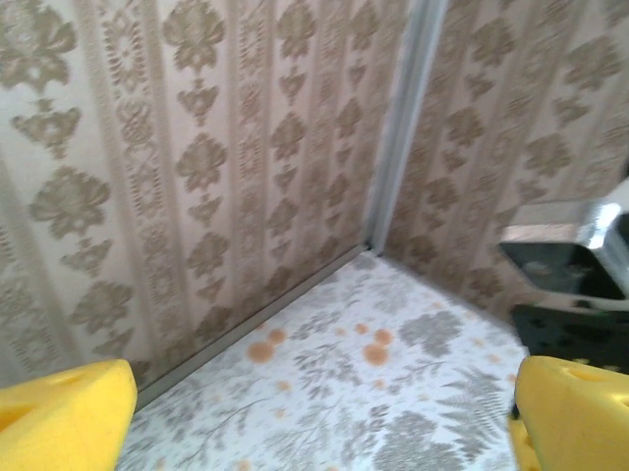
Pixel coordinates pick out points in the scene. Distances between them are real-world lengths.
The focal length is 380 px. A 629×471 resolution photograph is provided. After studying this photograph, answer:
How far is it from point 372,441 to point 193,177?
0.404 meters

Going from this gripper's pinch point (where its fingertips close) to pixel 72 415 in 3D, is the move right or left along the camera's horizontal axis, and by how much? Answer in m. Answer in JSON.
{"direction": "left", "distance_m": 0.049}

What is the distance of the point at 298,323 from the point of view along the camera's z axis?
0.645 m

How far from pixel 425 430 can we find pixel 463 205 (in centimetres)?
40.6

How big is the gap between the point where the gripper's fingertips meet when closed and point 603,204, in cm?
12.6

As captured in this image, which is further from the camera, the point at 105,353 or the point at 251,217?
the point at 251,217

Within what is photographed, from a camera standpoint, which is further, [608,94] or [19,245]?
[608,94]

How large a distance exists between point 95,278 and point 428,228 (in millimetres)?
612

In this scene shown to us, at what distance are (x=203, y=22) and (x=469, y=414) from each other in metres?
0.592

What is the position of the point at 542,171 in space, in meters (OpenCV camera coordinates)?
(0.362, -0.105, 0.613)

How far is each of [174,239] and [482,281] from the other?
590mm

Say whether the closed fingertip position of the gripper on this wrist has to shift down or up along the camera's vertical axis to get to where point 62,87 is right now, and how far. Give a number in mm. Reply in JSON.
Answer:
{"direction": "up", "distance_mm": 153}

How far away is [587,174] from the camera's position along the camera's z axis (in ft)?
1.886

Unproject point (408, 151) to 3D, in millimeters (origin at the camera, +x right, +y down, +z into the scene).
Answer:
(179, -167, 757)

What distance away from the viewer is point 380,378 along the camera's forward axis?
0.576m

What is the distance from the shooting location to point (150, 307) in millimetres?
482

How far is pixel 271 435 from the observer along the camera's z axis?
0.489 metres

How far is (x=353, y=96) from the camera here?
60.5 centimetres

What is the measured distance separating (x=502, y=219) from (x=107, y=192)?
623 millimetres

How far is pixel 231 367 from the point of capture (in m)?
0.562

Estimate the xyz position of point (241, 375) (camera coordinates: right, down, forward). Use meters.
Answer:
(-0.111, 0.203, 0.555)

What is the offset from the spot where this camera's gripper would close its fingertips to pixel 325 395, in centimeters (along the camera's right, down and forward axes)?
(0.9, 19.3, 44.8)

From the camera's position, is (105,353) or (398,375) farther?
(398,375)

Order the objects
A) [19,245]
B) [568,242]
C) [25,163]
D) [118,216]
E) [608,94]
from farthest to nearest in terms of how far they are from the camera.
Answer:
[608,94] → [118,216] → [19,245] → [25,163] → [568,242]

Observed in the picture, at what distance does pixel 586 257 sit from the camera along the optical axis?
14.7 cm

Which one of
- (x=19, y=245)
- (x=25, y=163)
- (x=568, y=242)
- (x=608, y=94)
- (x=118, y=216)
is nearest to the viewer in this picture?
(x=568, y=242)

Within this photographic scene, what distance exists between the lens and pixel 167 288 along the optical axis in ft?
1.608
